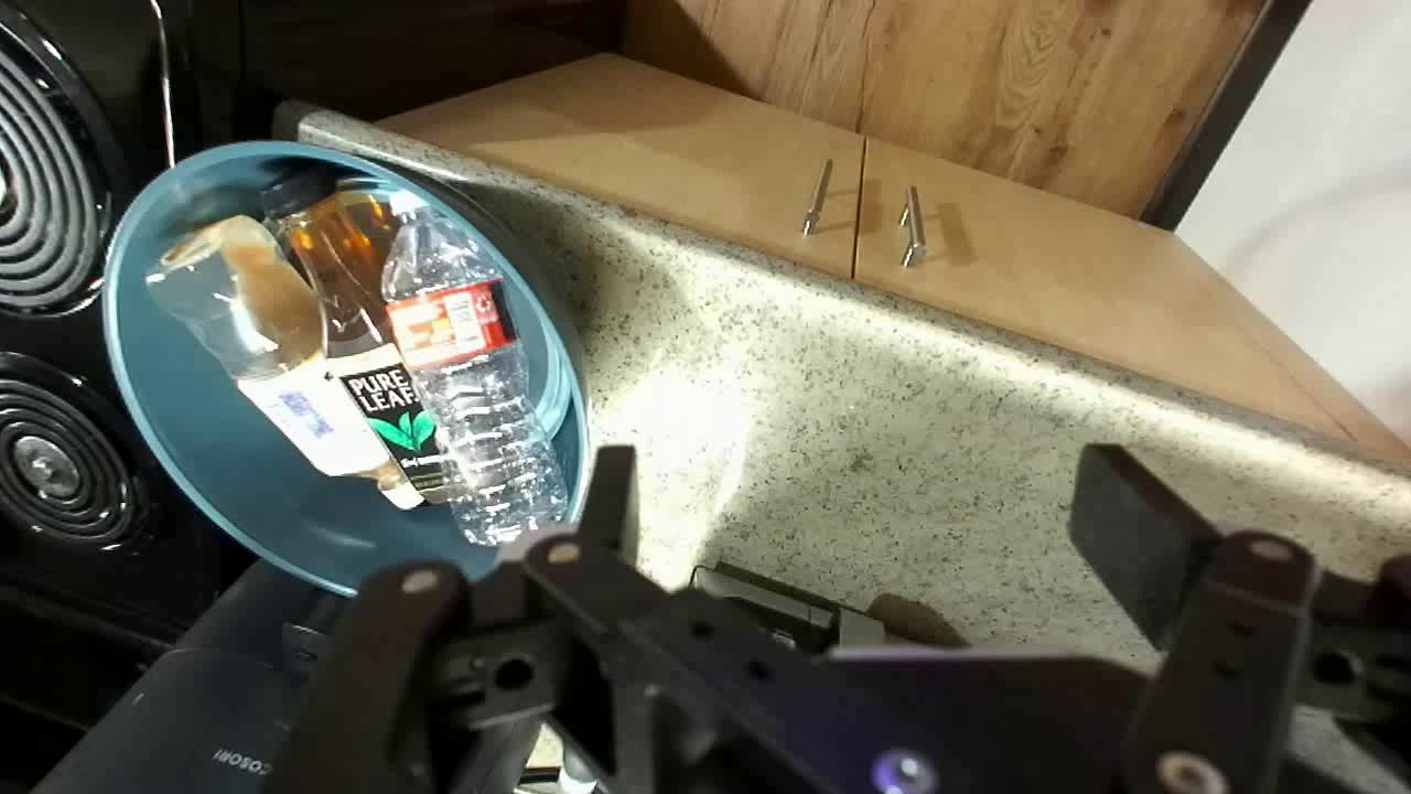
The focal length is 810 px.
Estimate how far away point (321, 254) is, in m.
0.46
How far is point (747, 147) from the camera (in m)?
0.92
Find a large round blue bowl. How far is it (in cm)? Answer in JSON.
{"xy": [311, 519], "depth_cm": 56.8}
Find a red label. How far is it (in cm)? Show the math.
Position in the image: (453, 326)
Edges: (396, 339), (504, 312)
Size in pixels = sqrt((504 - 396)^2 + (339 - 312)^2) = 111 px
True size ≈ 5.9 cm
Depth = focal length * true size / size in pixels = 810 * 5.9 / 111 = 43.1 cm
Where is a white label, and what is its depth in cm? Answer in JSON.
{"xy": [305, 404], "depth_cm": 49.6}
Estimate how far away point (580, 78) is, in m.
1.01
